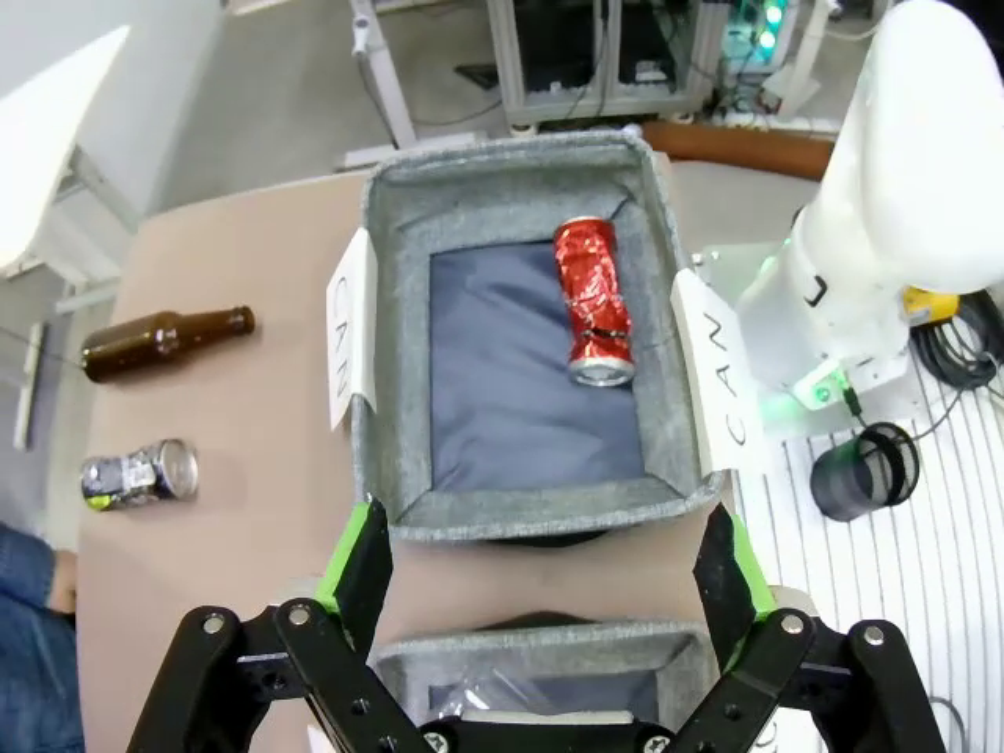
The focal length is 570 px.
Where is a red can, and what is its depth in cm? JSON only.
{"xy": [593, 297], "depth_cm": 41.6}
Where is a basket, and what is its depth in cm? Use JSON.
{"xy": [520, 499], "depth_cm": 39.9}
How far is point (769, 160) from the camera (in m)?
1.48
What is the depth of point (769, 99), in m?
1.56
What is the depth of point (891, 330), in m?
0.48
